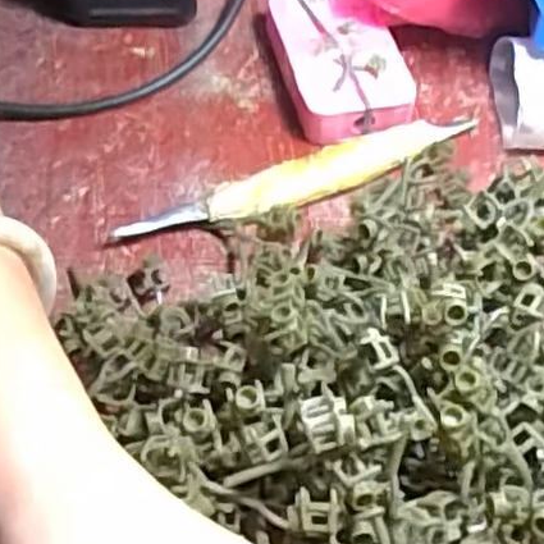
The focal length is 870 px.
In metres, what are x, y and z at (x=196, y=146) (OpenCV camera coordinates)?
(-0.030, -0.050, 0.342)

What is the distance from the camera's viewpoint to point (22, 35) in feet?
1.193

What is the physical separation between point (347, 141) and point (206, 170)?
0.185ft

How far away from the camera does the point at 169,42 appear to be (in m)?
0.366

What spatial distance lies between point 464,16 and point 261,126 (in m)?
0.096

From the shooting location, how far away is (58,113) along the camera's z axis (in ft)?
1.119

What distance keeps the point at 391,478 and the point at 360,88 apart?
0.161 m

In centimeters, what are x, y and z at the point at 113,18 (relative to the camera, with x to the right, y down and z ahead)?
(-6.7, -10.8, 36.1)

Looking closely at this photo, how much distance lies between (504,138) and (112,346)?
18.1 cm

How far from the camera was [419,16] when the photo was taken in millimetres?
346

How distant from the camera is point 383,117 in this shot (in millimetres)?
337

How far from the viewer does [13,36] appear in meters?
0.364

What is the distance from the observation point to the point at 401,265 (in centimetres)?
29.8

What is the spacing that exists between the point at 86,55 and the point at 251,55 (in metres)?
0.070

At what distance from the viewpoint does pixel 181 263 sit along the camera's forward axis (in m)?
0.315

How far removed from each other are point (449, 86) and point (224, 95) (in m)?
0.096

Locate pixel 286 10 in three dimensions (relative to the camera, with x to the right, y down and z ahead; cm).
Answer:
(0.6, -11.0, 35.4)

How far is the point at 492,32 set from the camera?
1.177 feet
